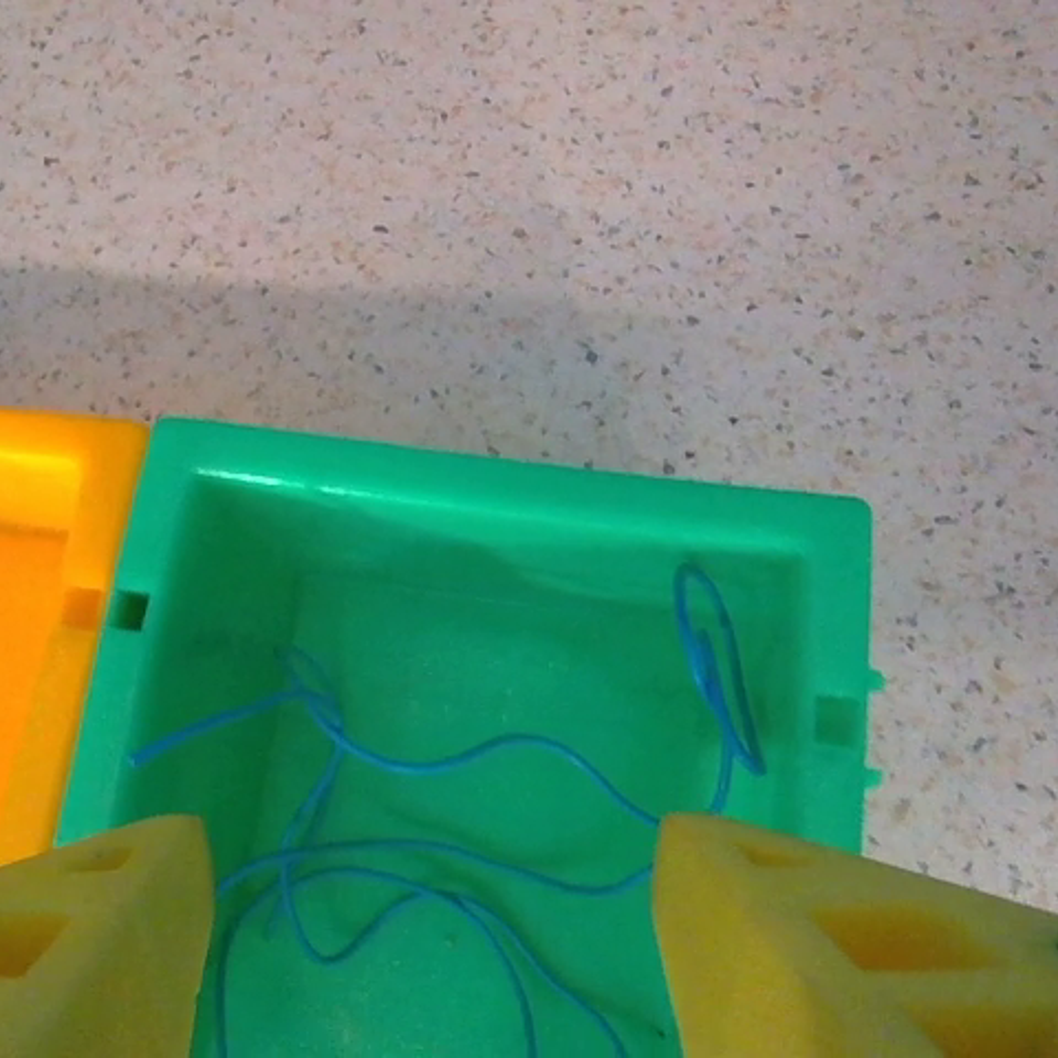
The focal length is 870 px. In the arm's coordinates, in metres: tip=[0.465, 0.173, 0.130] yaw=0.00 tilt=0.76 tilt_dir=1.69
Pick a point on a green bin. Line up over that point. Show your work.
Green bin: pixel (481, 552)
Where the gripper would land: (483, 828)
Offset right in the picture ≈ 0.004 m
Offset up in the picture ≈ 0.052 m
Picture right, in the arm's axes = (cos(yaw), sin(yaw)) = (cos(0.00), sin(0.00)) = (1.000, 0.000)
Picture up, in the arm's axes = (-sin(yaw), cos(yaw)) = (0.000, 1.000)
Move = offset right × picture right + offset up × picture up = 0.004 × (1.000, 0.000) + 0.052 × (0.000, 1.000) = (0.004, 0.052) m
New position = tip + move = (0.465, 0.173) + (0.004, 0.052) = (0.469, 0.225) m
Distance to move = √(0.004² + 0.052²) = 0.052 m
Lined up to begin with (within 0.02 m)? 0.052 ≥ 0.02, so no
